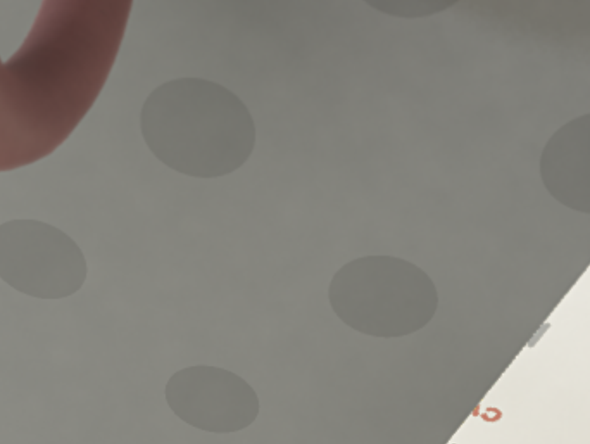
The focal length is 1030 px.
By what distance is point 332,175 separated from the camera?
0.570 ft

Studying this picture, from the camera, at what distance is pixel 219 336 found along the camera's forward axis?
20.1 centimetres

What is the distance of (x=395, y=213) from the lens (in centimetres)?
17.7

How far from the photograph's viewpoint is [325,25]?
15.7cm

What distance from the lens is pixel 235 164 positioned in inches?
6.90

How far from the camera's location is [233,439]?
219mm

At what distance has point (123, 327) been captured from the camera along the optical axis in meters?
0.203
